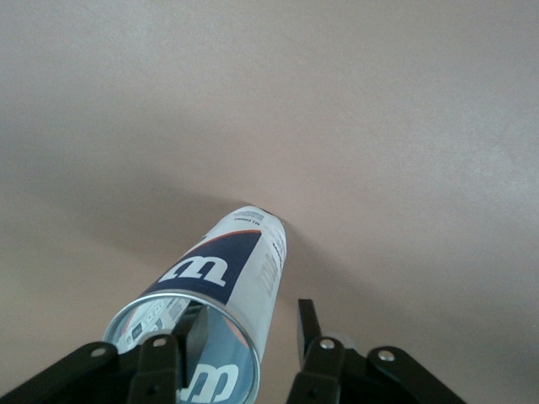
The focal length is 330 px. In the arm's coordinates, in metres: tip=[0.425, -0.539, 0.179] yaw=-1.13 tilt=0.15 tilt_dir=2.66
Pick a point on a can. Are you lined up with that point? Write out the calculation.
Can: pixel (231, 273)
Where the gripper would land: (251, 328)
Gap right in the picture ≈ -0.015 m
Gap up in the picture ≈ 0.020 m
Picture right, in the arm's axes = (cos(yaw), sin(yaw)) = (cos(-1.13), sin(-1.13)) = (0.427, -0.904)
Picture up, in the arm's axes = (-sin(yaw), cos(yaw)) = (0.904, 0.427)
Move = gap right × picture right + gap up × picture up = -0.015 × (0.427, -0.904) + 0.020 × (0.904, 0.427) = (0.012, 0.022) m
New position = tip + move = (0.425, -0.539) + (0.012, 0.022) = (0.437, -0.517) m
Distance to move = √(0.012² + 0.022²) = 0.025 m
Lined up (within 0.02 m)? 0.025 ≥ 0.02, so no
